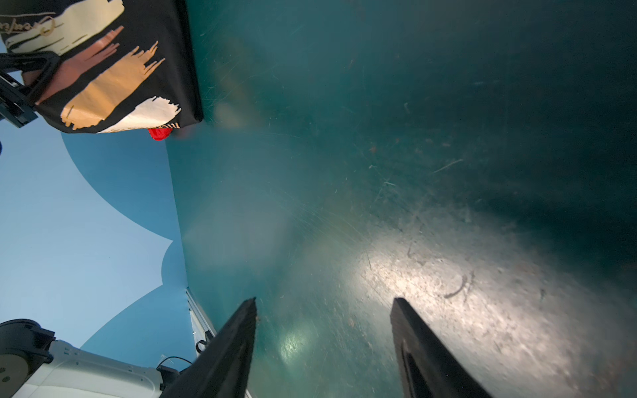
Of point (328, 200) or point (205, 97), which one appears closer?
point (328, 200)

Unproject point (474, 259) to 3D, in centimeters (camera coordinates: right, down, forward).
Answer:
(7.9, 3.5, 11.5)

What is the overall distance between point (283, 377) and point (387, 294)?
24.3 cm

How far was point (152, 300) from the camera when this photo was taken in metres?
0.697

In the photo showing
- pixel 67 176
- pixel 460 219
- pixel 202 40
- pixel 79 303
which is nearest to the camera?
pixel 460 219

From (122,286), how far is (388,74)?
0.863m

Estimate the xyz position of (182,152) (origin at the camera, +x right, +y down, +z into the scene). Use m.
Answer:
(-0.306, -0.074, 0.499)

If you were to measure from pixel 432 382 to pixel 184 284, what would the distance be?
0.869 m

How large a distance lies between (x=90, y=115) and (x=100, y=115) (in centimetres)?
1.4

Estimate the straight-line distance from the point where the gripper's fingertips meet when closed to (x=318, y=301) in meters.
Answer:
0.133

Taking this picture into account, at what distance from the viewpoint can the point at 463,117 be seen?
0.109 m

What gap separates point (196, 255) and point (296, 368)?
0.403m

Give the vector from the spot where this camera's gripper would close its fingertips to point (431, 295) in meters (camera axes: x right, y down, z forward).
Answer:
(0.068, 0.010, 0.040)

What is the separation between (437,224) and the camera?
12.5 cm

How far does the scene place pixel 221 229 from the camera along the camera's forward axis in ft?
1.276

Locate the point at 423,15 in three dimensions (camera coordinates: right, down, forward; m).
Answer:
(0.053, -0.082, 0.114)

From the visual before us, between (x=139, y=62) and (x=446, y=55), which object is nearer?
(x=446, y=55)

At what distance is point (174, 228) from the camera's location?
2.265 ft

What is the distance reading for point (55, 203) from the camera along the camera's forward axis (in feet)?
1.756

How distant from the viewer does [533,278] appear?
0.099m

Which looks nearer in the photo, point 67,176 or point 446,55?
point 446,55

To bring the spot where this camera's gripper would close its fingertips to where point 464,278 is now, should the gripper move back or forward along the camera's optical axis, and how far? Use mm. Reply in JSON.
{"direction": "forward", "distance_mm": 25}

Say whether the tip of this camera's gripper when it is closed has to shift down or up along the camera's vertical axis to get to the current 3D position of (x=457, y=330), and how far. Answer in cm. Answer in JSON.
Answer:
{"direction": "down", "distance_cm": 2.5}

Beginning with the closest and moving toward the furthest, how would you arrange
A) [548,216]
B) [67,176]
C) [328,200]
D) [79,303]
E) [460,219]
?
1. [548,216]
2. [460,219]
3. [328,200]
4. [67,176]
5. [79,303]

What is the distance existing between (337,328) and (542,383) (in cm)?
13.7

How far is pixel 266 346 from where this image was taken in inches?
12.87

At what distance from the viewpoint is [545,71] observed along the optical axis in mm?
86
